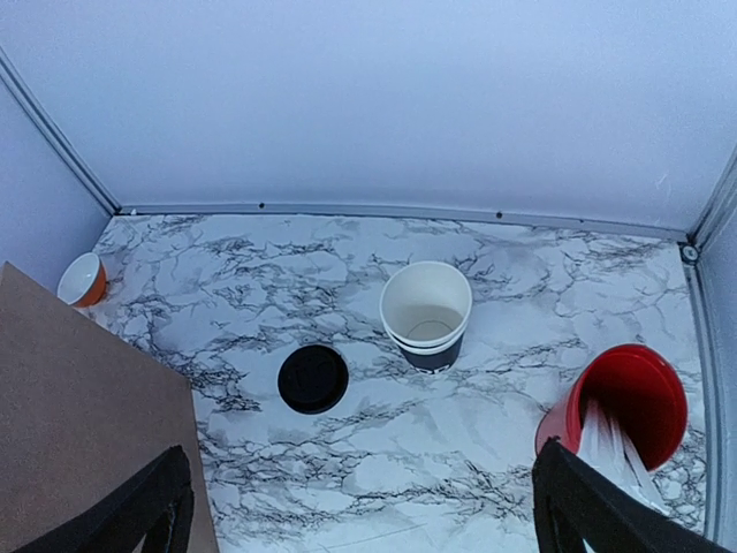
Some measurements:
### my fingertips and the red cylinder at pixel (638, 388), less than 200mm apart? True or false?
False

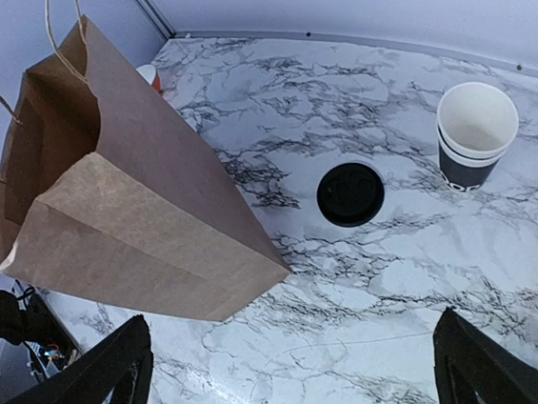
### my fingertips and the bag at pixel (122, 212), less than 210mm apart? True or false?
True

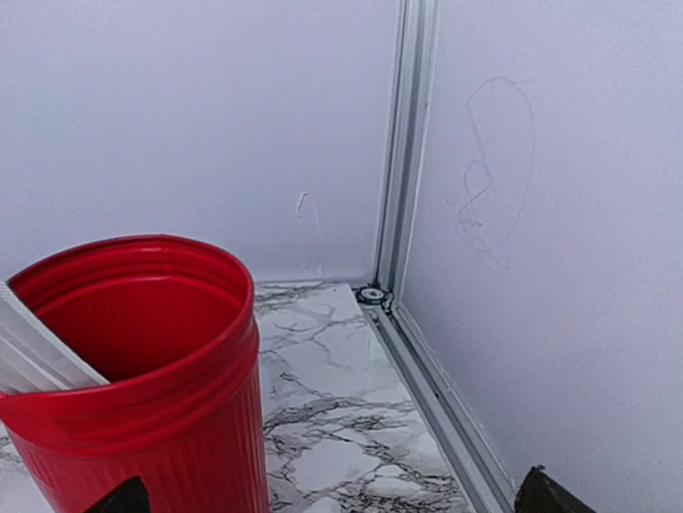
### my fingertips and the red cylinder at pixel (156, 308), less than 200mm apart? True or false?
True

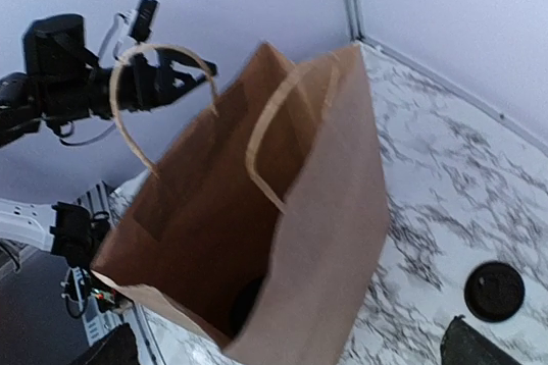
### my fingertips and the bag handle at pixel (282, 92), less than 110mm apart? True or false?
False

